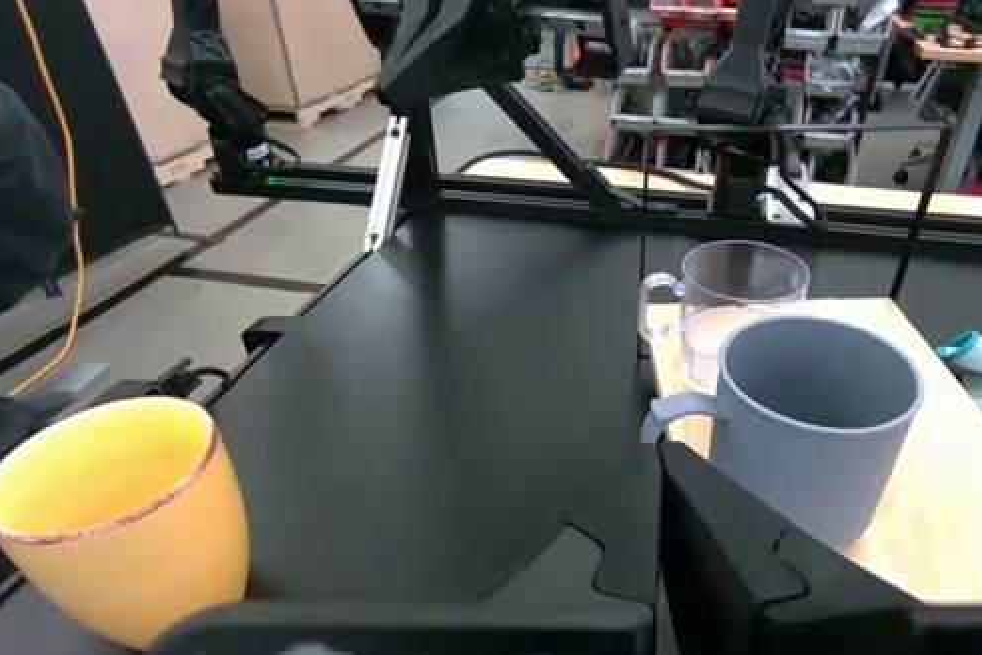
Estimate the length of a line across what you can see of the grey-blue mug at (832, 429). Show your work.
Actual size ≈ 8.3 cm
Opposite edges: (719, 365), (895, 464)
Apparent size = √((895 - 719)² + (464 - 365)²) = 202 px
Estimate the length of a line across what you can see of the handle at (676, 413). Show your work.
Actual size ≈ 3.2 cm
Opposite edges: (644, 426), (712, 399)
Apparent size = √((712 - 644)² + (426 - 399)²) = 73 px
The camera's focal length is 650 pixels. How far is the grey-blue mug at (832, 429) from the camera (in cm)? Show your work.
Depth = focal length · actual size / apparent size = 650 · 8.3 / 202 = 26.7 cm
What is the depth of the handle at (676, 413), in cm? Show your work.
Depth = focal length · actual size / apparent size = 650 · 3.2 / 73 = 28.5 cm
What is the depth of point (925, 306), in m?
0.563
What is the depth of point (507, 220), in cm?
72.1
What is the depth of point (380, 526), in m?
0.375
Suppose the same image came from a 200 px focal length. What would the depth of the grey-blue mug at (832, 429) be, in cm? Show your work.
Depth = focal length · actual size / apparent size = 200 · 8.3 / 202 = 8.2 cm
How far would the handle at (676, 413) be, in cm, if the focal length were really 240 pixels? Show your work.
Depth = focal length · actual size / apparent size = 240 · 3.2 / 73 = 10.5 cm
